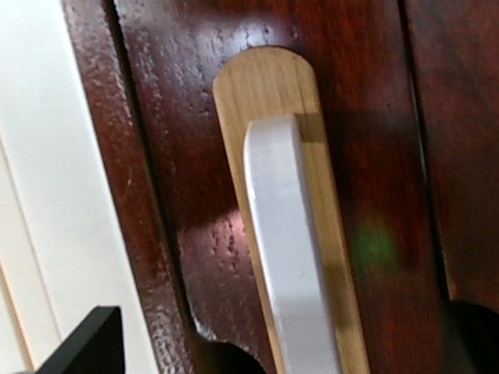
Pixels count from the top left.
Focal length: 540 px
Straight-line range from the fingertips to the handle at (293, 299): 1 inch.
